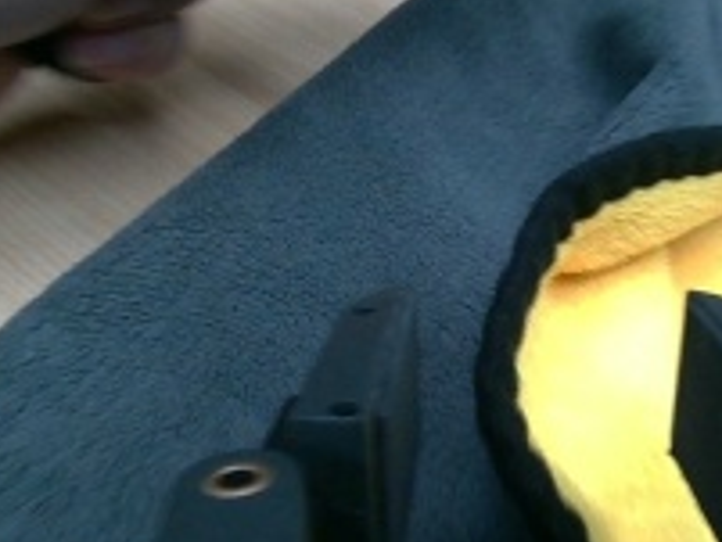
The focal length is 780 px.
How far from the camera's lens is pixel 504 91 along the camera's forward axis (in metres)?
0.227

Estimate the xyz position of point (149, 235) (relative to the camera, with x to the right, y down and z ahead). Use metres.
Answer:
(-0.046, -0.008, 0.184)

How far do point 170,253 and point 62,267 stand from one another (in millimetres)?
34

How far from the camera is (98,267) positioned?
17.5cm

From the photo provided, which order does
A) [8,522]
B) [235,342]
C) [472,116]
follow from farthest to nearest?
[472,116]
[235,342]
[8,522]

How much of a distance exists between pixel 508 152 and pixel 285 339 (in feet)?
0.275

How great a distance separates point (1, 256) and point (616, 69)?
171 mm

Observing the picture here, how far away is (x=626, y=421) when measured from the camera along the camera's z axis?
15.9cm

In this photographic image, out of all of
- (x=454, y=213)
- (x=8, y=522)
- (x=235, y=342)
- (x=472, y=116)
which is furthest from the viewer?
(x=472, y=116)

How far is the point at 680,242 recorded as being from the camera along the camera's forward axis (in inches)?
7.71

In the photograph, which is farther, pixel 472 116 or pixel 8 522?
pixel 472 116

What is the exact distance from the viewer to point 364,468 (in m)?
0.077

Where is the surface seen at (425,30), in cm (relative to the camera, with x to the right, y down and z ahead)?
(2.0, -7.2, 24.0)

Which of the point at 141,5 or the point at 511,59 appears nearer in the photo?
the point at 141,5

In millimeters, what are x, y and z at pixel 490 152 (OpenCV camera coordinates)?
(36, -32, 212)

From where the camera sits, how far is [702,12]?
0.737 ft

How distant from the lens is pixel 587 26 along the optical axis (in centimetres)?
23.7

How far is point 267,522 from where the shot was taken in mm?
66

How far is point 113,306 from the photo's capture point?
170mm

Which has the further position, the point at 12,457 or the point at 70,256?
the point at 70,256

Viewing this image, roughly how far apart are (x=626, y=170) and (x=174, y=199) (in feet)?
0.343

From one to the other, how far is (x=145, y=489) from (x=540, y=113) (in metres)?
0.145

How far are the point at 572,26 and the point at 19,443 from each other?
7.42 inches
